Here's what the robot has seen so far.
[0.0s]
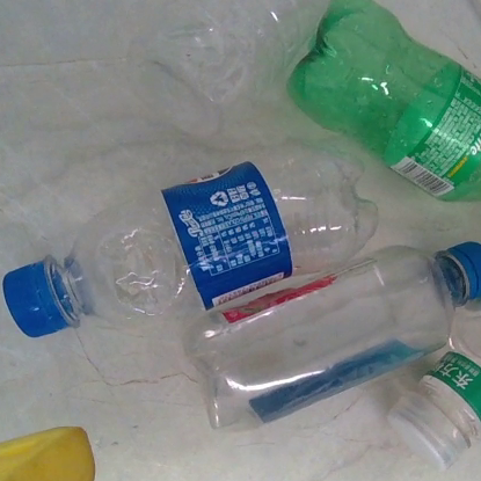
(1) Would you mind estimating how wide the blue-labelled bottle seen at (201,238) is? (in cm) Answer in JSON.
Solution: {"answer_cm": 5.1}
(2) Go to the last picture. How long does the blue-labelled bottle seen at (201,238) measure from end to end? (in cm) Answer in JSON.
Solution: {"answer_cm": 15.0}
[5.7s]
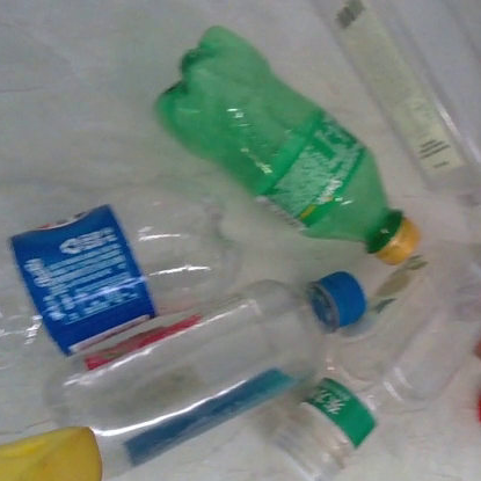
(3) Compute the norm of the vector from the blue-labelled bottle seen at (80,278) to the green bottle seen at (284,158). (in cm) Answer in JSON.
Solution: {"answer_cm": 10.8}
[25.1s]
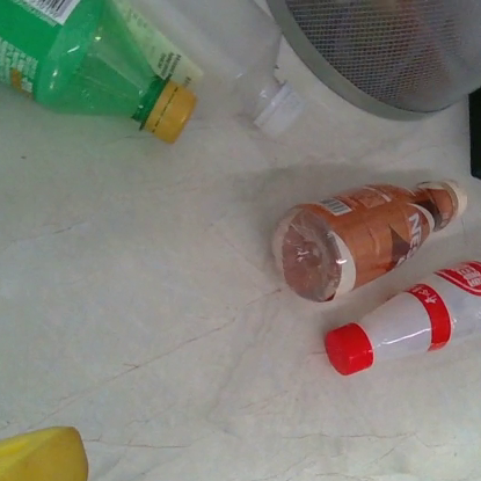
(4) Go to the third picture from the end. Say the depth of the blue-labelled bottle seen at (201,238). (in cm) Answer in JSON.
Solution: {"answer_cm": 17.7}
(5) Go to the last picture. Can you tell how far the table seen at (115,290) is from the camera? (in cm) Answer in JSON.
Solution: {"answer_cm": 24.1}
